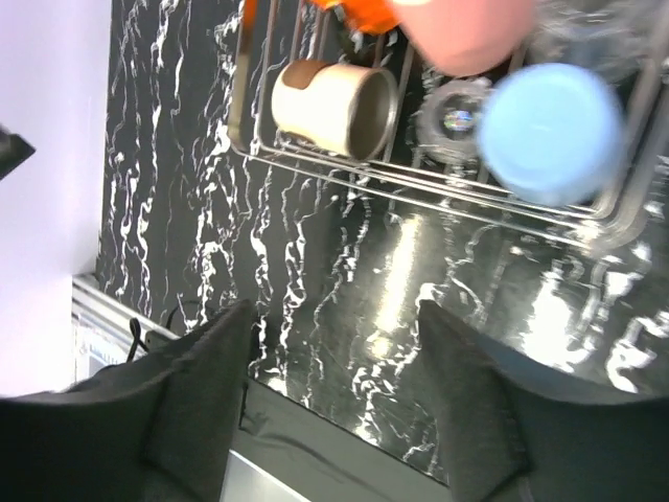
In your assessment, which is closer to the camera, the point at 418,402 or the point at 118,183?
the point at 418,402

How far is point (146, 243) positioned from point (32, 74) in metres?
0.283

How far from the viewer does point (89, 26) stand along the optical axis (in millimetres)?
605

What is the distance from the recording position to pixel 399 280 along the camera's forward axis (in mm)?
418

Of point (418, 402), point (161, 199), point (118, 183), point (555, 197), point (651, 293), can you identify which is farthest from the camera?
point (118, 183)

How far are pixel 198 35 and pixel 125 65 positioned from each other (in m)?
0.145

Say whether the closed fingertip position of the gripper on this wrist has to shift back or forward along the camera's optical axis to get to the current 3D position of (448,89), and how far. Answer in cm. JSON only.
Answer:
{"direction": "forward", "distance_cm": 13.6}

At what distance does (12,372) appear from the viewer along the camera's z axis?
682mm

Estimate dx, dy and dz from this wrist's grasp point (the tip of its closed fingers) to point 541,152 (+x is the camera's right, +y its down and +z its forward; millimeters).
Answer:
(102, -70, 52)

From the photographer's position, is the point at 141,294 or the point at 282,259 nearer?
the point at 282,259

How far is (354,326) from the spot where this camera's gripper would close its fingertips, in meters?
0.309

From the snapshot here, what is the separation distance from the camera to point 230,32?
1.560ft

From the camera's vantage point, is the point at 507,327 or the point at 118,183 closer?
the point at 507,327

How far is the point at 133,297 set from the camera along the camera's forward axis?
2.099ft

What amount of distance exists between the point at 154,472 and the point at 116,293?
0.675 m

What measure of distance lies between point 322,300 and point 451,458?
0.363 metres

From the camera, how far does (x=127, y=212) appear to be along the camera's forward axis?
0.617m

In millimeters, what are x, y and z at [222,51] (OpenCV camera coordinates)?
(-139, -243, 486)

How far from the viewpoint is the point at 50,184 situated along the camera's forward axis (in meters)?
0.639

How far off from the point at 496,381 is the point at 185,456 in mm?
65

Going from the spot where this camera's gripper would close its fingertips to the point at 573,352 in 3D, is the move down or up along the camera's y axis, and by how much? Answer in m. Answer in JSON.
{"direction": "down", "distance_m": 0.065}

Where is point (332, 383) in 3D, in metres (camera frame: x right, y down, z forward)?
(-0.007, 0.149, 0.477)

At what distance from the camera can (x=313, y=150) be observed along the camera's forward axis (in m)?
0.445

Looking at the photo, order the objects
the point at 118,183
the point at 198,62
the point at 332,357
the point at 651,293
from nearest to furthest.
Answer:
the point at 651,293, the point at 332,357, the point at 198,62, the point at 118,183

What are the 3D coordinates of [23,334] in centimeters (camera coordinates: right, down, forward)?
(-52.9, 13.2, 67.9)

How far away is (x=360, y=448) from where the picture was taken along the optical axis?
47.0 cm

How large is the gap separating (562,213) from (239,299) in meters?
0.380
